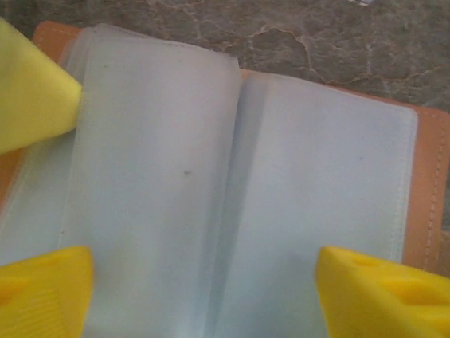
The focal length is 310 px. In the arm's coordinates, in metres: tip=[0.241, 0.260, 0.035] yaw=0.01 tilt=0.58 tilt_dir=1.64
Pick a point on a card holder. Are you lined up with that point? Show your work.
Card holder: pixel (429, 187)
Spot straight below the gripper: (205, 256)
Offset right in the image ≈ 0.081 m
Offset up in the image ≈ 0.021 m
Image right, in the arm's axes = (cos(yaw), sin(yaw)) = (cos(0.01), sin(0.01)) = (1.000, 0.010)
Image up, in the arm's axes = (-sin(yaw), cos(yaw)) = (-0.010, 1.000)
Move = offset right × image right + offset up × image up = 0.081 × (1.000, 0.010) + 0.021 × (-0.010, 1.000) = (0.081, 0.022) m
Goal = tip + move = (0.241, 0.260) + (0.081, 0.022) = (0.322, 0.282) m
Distance to move = √(0.081² + 0.022²) = 0.084 m
Lined up (within 0.02 m)? 0.084 ≥ 0.02, so no
